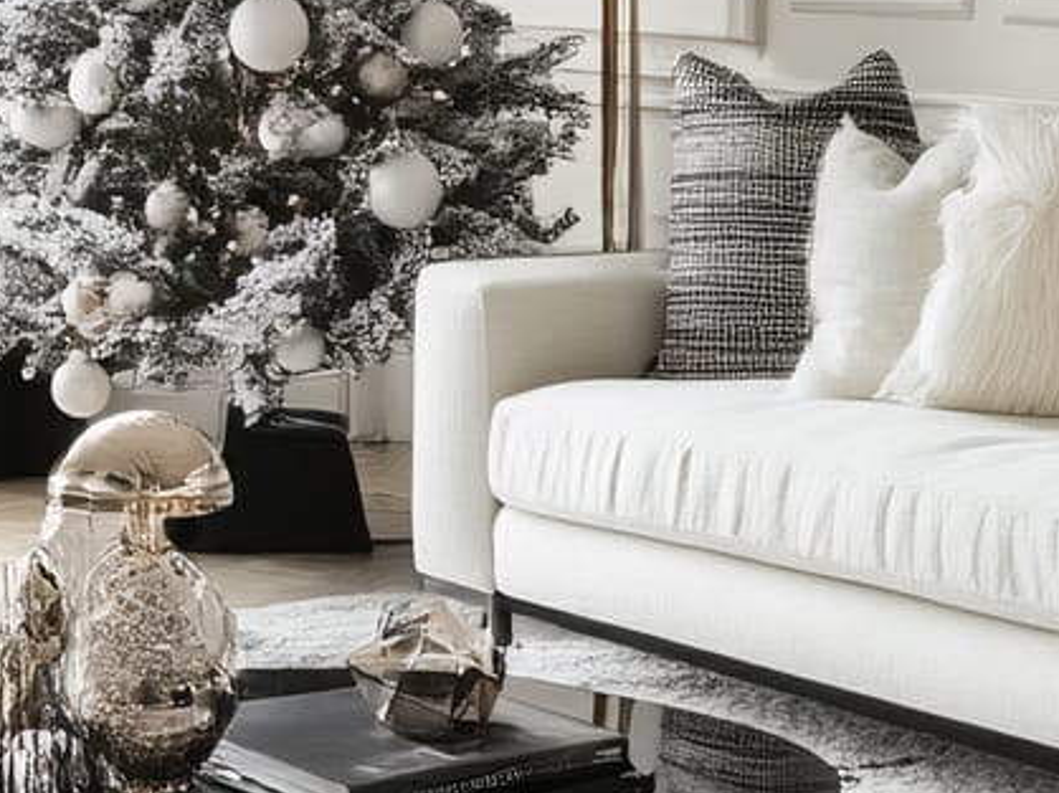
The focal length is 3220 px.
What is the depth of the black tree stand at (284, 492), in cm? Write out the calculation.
Edges: (173, 527), (369, 527)
Actual size ≈ 34.8 cm
Size in the image = 369 - 173 = 196 px
Depth = focal length · actual size / size in the image = 3220 · 34.8 / 196 = 571.7 cm
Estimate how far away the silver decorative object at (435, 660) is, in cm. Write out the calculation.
Edges: (350, 671), (503, 671)
Actual size ≈ 13.9 cm
Size in the image = 503 - 350 = 153 px
Depth = focal length · actual size / size in the image = 3220 · 13.9 / 153 = 292.5 cm
